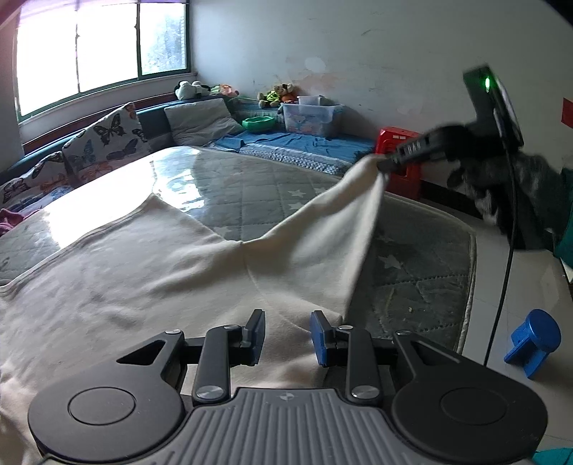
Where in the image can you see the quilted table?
(423, 271)

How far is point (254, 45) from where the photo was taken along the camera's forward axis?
1.87 metres

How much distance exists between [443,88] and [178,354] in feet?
6.61

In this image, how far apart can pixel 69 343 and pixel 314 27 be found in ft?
7.68

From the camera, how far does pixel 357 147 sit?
1.61m

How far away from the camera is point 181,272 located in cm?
21.4

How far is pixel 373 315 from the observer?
191 mm

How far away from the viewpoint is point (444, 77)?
4.144ft

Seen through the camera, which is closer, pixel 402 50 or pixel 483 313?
pixel 483 313

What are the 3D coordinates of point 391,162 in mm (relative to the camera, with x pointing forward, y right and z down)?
(271, 118, -102)

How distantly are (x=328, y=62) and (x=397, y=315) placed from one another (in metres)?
2.14

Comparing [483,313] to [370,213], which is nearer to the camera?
[370,213]

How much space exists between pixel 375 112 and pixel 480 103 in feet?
6.11

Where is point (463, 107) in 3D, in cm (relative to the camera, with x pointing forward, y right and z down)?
(130.2, 119.9, -98.3)

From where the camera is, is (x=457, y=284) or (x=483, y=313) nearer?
(x=457, y=284)

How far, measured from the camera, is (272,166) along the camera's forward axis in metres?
0.46

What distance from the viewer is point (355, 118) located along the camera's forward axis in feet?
5.97

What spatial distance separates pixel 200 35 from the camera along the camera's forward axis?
2.06 meters
